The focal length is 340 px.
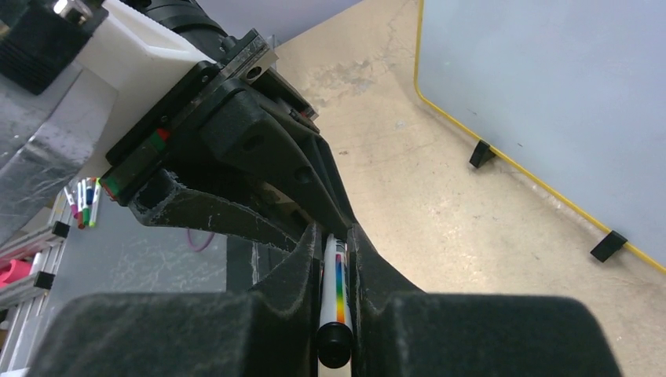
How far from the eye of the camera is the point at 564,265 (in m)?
0.319

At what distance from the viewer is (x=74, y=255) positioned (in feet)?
2.112

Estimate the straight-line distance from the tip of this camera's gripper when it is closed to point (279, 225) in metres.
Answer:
0.031

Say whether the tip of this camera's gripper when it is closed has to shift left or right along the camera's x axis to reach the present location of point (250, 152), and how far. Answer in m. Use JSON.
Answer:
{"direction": "left", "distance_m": 0.029}

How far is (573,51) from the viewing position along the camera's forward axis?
0.261m

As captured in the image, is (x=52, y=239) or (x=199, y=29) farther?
(x=52, y=239)

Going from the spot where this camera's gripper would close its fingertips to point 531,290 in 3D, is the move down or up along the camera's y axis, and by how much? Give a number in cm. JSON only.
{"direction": "down", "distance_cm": 6.6}

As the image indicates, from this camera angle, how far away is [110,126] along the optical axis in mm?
104

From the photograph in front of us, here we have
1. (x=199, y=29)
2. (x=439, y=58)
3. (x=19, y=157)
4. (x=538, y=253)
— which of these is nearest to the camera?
(x=19, y=157)

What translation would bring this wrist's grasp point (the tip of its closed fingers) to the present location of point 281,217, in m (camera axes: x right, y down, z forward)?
(-0.026, -0.014, 0.016)

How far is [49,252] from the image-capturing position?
68.3 cm

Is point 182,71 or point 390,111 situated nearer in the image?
point 182,71

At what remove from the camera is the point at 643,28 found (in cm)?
21.8

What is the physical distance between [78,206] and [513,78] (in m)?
0.812

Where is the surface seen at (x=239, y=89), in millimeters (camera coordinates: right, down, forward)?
(-33, -34, 112)

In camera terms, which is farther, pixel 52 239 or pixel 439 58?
pixel 52 239

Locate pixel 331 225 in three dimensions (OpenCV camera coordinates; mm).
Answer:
(-4, 15, 165)

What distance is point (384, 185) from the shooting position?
44.2cm

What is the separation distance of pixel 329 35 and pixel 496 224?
0.483 m

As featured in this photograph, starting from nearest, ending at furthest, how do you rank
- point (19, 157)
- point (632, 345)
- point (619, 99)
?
point (19, 157) → point (619, 99) → point (632, 345)

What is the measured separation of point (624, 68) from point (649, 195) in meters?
0.098

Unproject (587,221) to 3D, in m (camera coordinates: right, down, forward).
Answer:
(0.241, 0.028, 0.327)

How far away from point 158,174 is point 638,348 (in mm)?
365

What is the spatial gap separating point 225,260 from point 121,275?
0.217 meters

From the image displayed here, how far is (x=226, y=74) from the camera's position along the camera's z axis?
0.116m

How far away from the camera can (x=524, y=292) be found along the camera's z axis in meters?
0.322

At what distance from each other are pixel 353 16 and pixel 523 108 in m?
0.443
